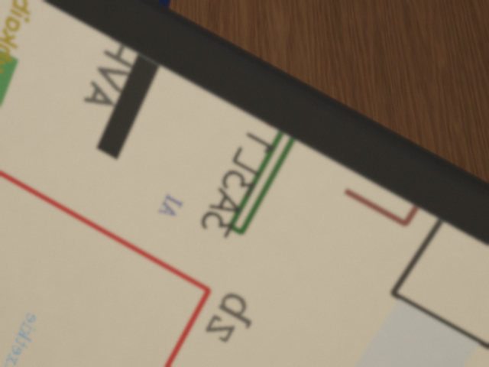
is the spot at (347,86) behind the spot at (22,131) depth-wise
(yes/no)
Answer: Yes.
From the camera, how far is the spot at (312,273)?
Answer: Approx. 16.6 cm.
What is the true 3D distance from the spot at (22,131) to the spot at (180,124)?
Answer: Approx. 3.4 cm.
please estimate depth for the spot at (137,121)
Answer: Approx. 16.3 cm.
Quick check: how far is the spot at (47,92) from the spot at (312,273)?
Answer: Approx. 6.5 cm.
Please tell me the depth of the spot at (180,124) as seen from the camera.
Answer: Approx. 16.2 cm.
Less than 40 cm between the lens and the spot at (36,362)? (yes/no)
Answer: Yes.
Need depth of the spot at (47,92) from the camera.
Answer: Approx. 16.6 cm.
